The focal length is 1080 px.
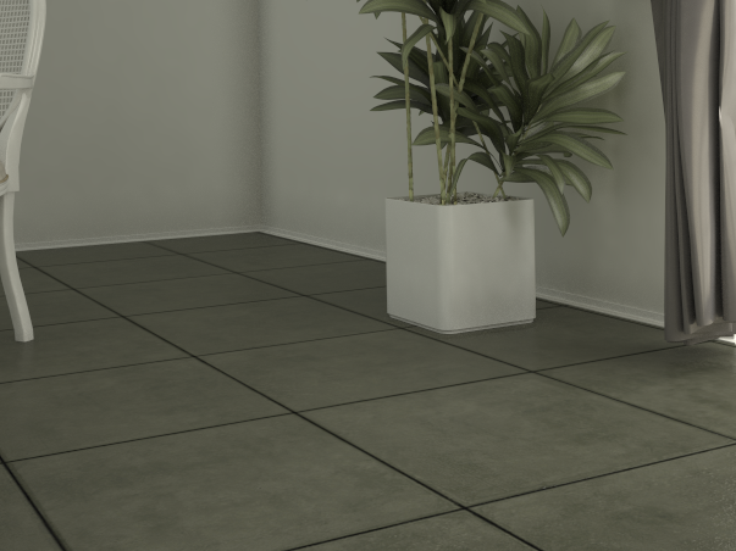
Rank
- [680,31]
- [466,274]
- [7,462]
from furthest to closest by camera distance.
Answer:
[466,274], [680,31], [7,462]

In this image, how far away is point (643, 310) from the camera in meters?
3.14

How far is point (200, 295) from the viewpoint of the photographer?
365 centimetres

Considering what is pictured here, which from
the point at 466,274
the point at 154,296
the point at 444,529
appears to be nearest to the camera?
the point at 444,529

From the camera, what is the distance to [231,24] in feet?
17.1

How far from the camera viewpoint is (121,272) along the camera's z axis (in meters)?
4.18

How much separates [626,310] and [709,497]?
1.45 metres

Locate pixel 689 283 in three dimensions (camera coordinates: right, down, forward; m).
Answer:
(0.74, 0.02, 2.52)

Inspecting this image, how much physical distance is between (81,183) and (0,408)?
2.76 meters

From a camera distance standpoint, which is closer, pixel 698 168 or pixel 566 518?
pixel 566 518

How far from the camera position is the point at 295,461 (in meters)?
1.99

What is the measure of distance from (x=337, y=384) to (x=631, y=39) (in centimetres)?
135

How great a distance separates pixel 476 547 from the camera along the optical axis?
1609mm

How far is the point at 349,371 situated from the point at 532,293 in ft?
2.41

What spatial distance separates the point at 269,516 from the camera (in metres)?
1.74

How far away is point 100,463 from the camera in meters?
1.99

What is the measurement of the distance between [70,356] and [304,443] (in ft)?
3.20

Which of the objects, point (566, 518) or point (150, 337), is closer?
point (566, 518)

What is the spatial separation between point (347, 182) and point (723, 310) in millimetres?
2314

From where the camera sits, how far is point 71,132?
4900 millimetres

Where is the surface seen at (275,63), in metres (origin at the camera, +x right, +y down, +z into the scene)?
(-0.45, -1.02, 5.14)

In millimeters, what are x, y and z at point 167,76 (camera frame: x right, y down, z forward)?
(-963, -952, 5089)

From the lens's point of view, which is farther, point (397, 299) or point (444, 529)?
point (397, 299)
